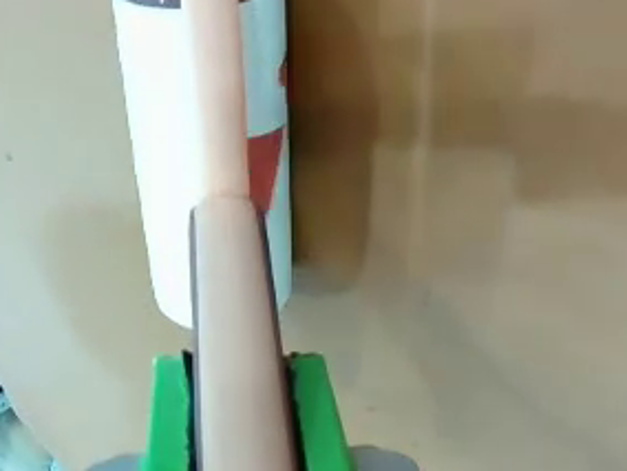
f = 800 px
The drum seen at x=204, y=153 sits 17 cm from the camera.
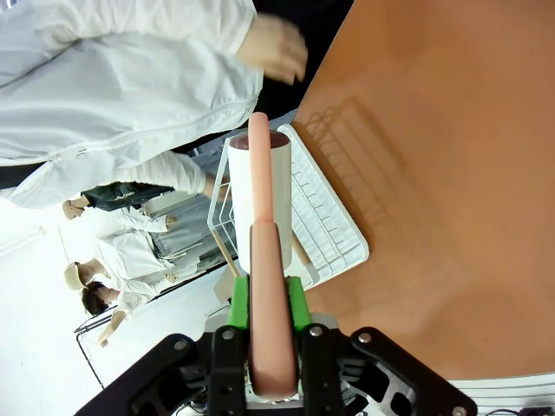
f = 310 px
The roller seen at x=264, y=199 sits 18 cm from the camera.
